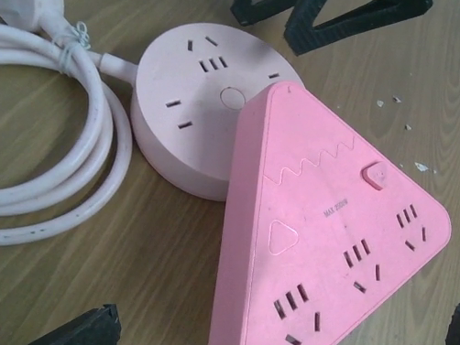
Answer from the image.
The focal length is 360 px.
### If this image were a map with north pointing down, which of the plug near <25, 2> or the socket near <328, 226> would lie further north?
The socket

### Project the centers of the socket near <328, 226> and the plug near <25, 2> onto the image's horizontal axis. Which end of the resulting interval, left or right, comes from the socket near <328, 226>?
Right

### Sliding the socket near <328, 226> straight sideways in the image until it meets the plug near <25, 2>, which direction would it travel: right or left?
Left

